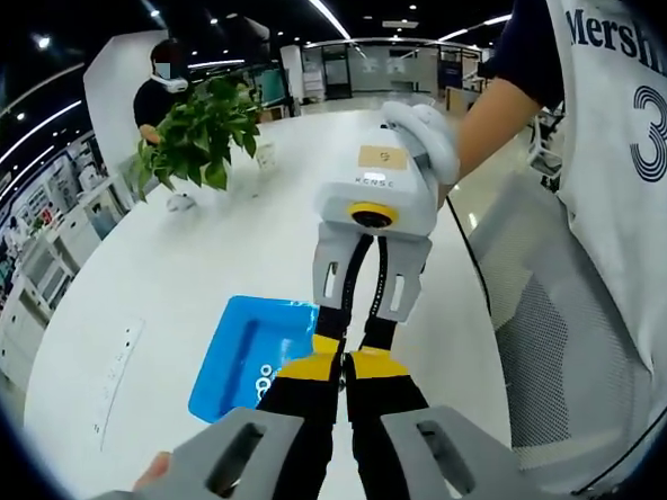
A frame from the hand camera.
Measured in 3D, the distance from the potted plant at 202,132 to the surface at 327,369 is 0.52 m.
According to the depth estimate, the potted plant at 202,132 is 0.41 m from the camera.
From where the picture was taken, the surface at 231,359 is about 0.27 m away.
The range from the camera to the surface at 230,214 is 0.56 m.
